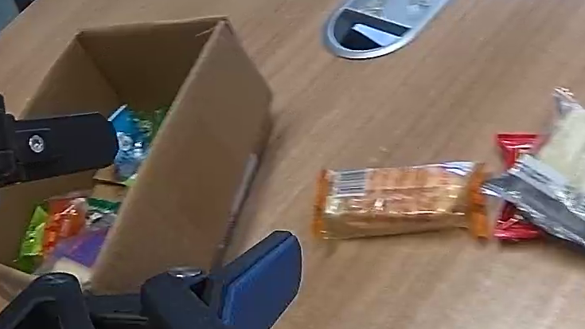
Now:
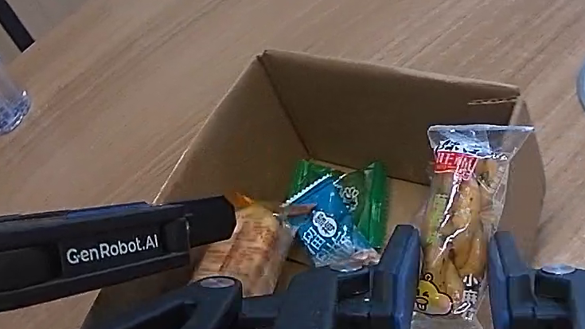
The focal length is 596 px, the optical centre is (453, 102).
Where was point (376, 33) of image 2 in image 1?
hidden
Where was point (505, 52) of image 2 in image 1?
[276, 18]
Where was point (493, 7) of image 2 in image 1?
out of view
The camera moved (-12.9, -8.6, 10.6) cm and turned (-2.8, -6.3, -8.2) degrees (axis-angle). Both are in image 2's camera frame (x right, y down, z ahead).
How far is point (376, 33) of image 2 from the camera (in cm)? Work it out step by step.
Same point in image 1: hidden, so can't triangulate
Depth ≈ 47.8 cm
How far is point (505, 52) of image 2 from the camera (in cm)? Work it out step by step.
Same point in image 1: (276, 18)
Lens distortion: too large to triangulate
Depth ≈ 43.7 cm
